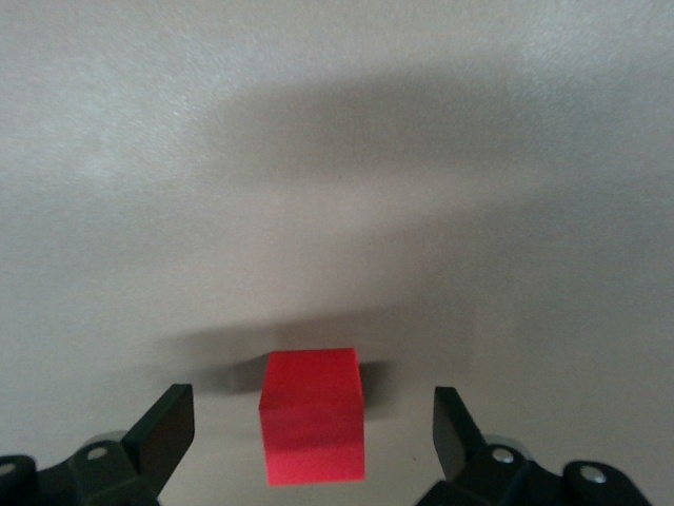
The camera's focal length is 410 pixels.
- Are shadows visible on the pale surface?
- Yes, shadows are visible on the pale surface.
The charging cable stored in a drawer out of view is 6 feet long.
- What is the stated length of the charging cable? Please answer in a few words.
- 6 feet
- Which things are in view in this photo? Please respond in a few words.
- A red block, two black gripper fingers and a pale surface
- Please give distance of the tabletop at pixel (x=422, y=157) from the red cube at pixel (x=313, y=429).
- about 0.094 m
- How far does the camera sit from the tabletop at pixel (x=422, y=157)?
- about 0.132 m
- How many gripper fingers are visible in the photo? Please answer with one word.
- Two
